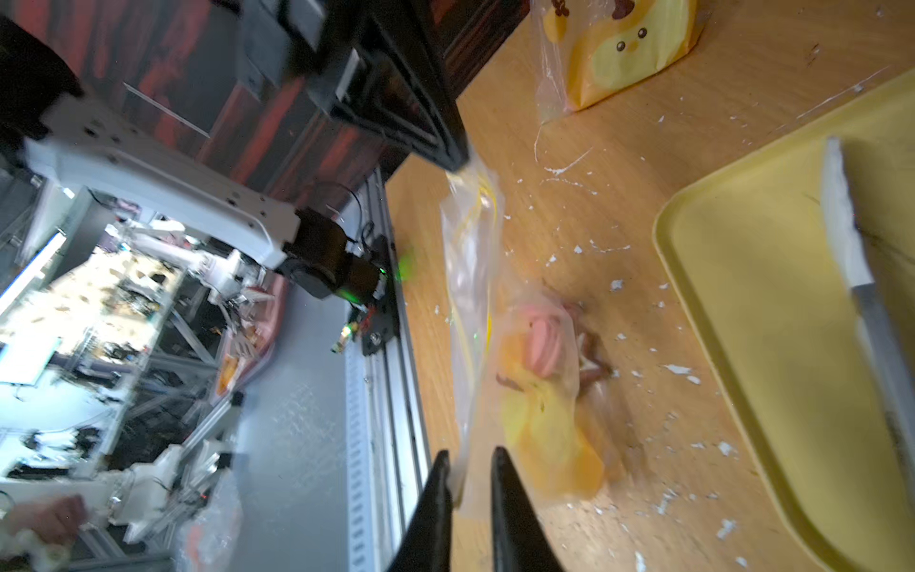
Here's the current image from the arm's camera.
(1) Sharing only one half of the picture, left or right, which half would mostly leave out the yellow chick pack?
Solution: Left.
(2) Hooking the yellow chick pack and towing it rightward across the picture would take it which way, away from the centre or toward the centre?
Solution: Away from the centre.
